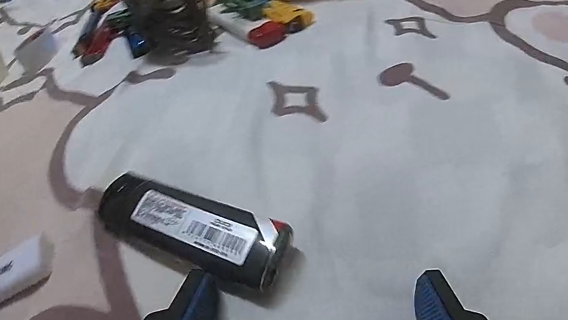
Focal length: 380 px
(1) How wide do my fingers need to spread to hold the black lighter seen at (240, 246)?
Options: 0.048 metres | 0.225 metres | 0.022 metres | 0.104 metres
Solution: 0.022 metres
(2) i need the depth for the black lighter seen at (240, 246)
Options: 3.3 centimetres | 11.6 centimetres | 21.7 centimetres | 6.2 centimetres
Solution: 11.6 centimetres
